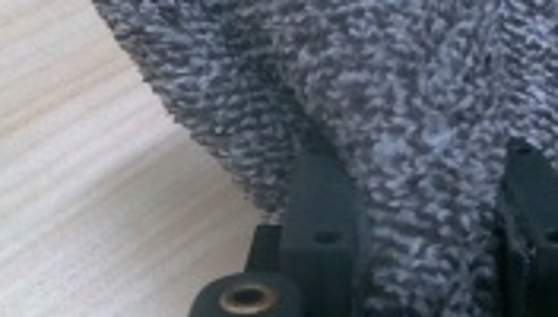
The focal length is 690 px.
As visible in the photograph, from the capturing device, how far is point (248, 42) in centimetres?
9.7

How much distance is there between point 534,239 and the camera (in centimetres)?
6.9

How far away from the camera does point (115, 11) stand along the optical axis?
10.2 centimetres

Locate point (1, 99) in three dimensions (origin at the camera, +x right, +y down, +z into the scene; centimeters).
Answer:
(-7.1, -1.5, 18.4)

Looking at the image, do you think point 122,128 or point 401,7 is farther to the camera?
point 122,128

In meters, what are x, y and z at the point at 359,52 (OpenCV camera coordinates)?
(0.010, -0.013, 0.086)

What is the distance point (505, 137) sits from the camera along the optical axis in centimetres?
9.1

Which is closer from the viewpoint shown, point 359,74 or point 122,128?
point 359,74

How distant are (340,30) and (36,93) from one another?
0.400ft

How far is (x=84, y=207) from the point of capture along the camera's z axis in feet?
0.572

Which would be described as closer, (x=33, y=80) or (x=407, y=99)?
(x=407, y=99)

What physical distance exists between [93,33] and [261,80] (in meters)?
0.111

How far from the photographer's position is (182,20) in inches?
3.90

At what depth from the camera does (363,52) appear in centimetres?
8.6

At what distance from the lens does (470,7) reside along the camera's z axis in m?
0.094

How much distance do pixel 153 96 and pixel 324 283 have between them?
0.128m
